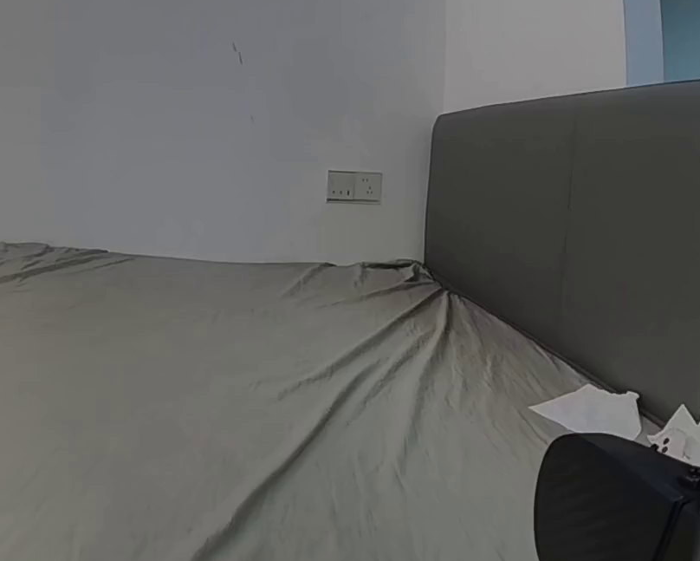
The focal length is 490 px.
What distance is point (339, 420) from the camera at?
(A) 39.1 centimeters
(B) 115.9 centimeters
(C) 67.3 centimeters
C
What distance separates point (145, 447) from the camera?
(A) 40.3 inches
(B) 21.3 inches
B
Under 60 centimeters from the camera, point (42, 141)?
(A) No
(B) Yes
A
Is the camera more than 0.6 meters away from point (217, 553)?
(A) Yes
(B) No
B
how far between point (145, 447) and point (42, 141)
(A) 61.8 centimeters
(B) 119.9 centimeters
B
